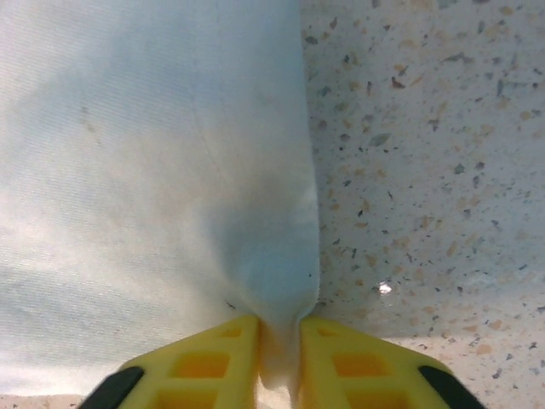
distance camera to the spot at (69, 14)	7.0 cm
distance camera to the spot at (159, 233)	8.4 cm
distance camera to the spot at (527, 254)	8.5 cm
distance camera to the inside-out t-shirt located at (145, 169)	7.8 cm
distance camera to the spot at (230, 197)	8.0 cm
